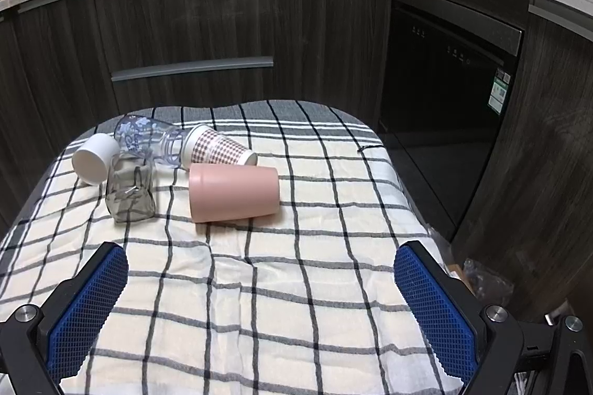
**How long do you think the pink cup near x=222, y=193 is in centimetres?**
10.4

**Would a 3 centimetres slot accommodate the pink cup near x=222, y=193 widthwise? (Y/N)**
N.

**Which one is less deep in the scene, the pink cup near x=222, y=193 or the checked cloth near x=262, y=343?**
checked cloth

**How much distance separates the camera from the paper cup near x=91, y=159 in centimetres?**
43.7

